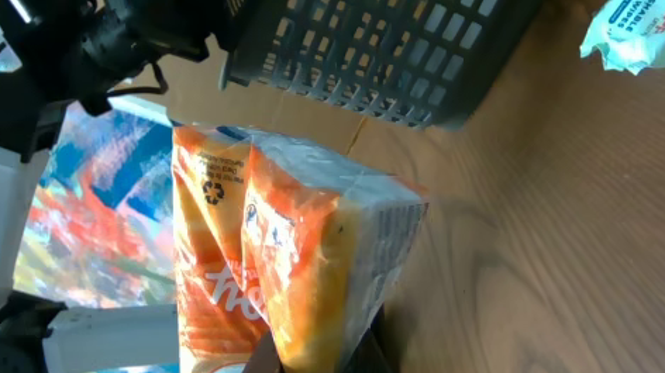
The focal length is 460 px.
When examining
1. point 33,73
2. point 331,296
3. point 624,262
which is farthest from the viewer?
point 33,73

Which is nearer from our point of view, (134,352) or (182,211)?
(182,211)

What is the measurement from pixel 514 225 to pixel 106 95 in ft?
1.250

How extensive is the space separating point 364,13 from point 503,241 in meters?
0.256

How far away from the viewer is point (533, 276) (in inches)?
13.78

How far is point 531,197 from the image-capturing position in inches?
15.21

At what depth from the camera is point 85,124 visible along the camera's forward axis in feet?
3.291

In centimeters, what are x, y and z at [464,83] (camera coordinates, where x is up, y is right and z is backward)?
(11.3, 14.5, -51.7)

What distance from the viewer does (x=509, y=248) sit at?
389 mm

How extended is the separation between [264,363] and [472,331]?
35.9 centimetres

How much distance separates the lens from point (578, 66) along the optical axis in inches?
15.53

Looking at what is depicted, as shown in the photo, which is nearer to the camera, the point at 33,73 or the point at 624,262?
the point at 624,262

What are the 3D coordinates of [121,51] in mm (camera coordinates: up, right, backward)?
(110, -172, -368)

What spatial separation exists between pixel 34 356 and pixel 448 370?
0.391 meters

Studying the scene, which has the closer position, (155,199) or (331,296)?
(331,296)

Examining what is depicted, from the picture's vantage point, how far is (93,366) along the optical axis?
0.444 m

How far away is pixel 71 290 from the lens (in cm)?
119.0

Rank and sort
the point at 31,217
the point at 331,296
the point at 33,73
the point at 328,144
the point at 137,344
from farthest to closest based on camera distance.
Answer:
the point at 31,217 → the point at 328,144 → the point at 137,344 → the point at 33,73 → the point at 331,296

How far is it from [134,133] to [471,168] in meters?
0.789

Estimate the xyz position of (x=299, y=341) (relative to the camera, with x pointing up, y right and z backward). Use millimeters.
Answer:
(-25, -5, -73)

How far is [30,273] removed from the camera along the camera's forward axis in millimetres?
1174

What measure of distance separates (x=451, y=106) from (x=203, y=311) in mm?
472

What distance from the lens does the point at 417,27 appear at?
1.566ft
